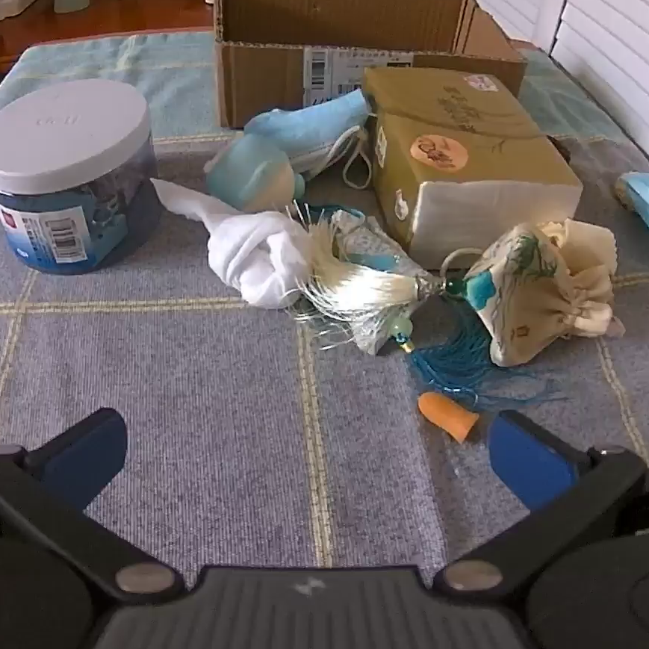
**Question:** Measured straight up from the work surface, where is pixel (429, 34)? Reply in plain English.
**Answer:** Relative to the work surface, the height of pixel (429, 34) is 2.7 centimetres.

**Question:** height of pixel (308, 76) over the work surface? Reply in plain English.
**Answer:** Pixel (308, 76) is 4.4 centimetres above the work surface.

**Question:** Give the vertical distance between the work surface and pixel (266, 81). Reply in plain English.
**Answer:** Measured up from the work surface, pixel (266, 81) is at 4.1 centimetres.

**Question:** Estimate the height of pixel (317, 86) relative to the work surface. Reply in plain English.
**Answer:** Relative to the work surface, the height of pixel (317, 86) is 3.6 centimetres.

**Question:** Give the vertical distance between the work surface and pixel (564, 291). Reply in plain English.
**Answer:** Measured up from the work surface, pixel (564, 291) is at 3.2 centimetres.

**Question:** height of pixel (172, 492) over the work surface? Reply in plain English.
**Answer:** Measured up from the work surface, pixel (172, 492) is at 0.0 centimetres.

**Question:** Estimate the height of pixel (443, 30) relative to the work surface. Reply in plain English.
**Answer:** Relative to the work surface, the height of pixel (443, 30) is 3.3 centimetres.

